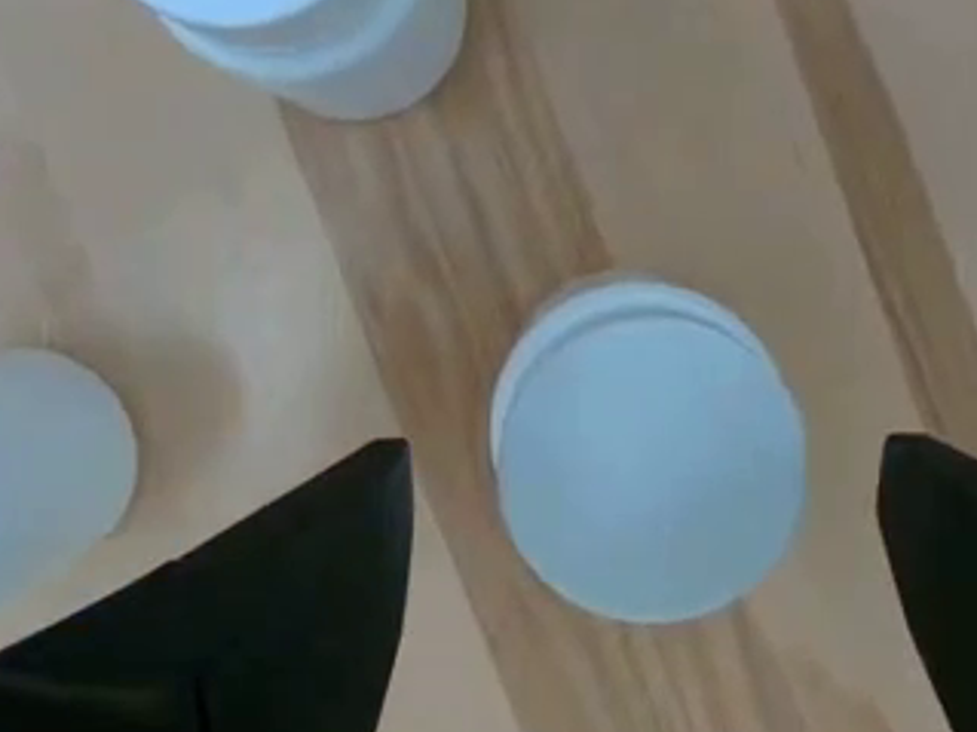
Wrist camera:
I'm curious how wide the white cap at 644,411 is.
a: 35 mm
b: 8 mm
c: 17 mm
d: 70 mm
Answer:
a
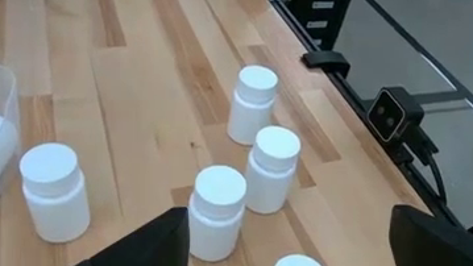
I'm curious how wide the cap at 277,141 is.
a: 133 mm
b: 260 mm
c: 68 mm
d: 34 mm
Answer:
d
